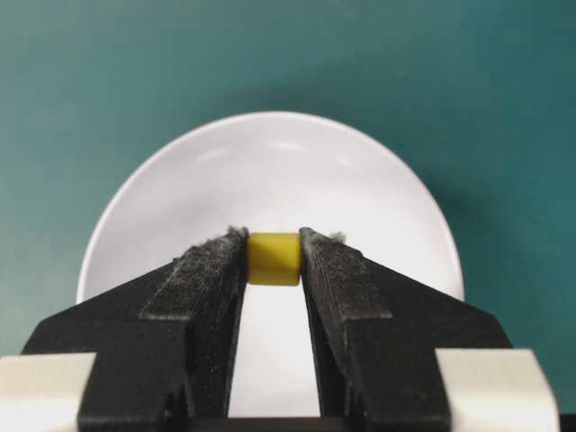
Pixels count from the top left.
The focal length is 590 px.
If you stretched a string from the large white bowl at 271,162 straight to the spot at pixel 508,188, how long would it be? Answer in a sentence.
Answer:
I'd say 12.3 centimeters.
If you stretched a string from the spot at pixel 118,202 straight to the spot at pixel 394,139, how long would it be? Answer in a sentence.
Answer:
I'd say 14.9 centimeters.
If you stretched a string from the spot at pixel 418,37 straight to the spot at pixel 105,97, how long would it be? Answer in a sentence.
Answer:
I'd say 18.6 centimeters.
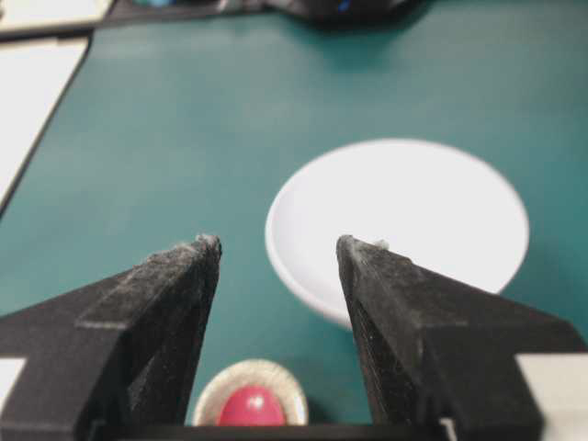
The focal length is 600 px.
If you stretched a string from the bowl at 404,211 straight to the spot at pixel 501,48, how long would it be? Answer in a sentence.
Answer:
I'd say 28.1 centimeters.
If you stretched a string from the spot at pixel 561,28 straight to the spot at pixel 266,50, how long would it be? Answer in a sentence.
Answer:
I'd say 31.6 centimeters.
If you stretched a string from the spot at pixel 521,238 straight to the spot at pixel 38,261, how long would it be? Answer in a sentence.
Answer:
I'd say 35.8 centimeters.
